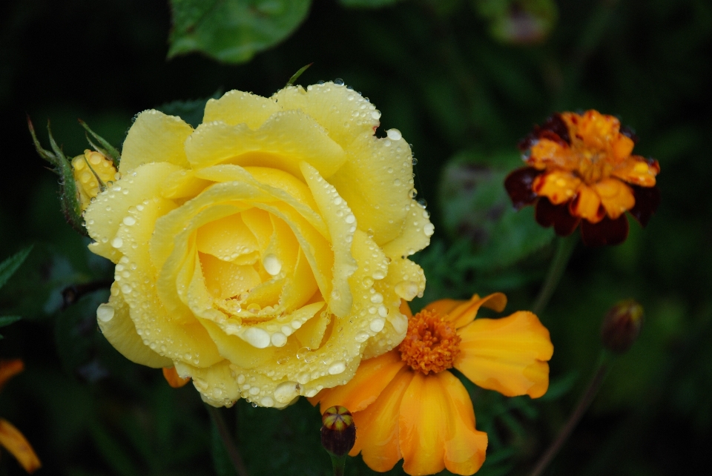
1. The green sepal at [64, 180] is how far from the camera?
about 20.6 cm
2. Which has the larger distance to the camera, the yellow petal at [267, 144] or the dark red and orange marigold?
the dark red and orange marigold
3. the depth at the yellow rose?
about 20.0 cm
4. Can you tell how far the orange marigold flower at [432, 393] is from the camera?
about 21.5 cm
5. Say the depth of the surface at [555, 215].
about 24.1 cm
6. What's the distance from my viewpoint to the surface at [604, 202]?
about 24.0 cm
7. How far away from the viewer does the surface at [237, 37] sit?
about 27.7 cm
8. Give me the depth of the surface at [164, 277].
about 19.1 cm
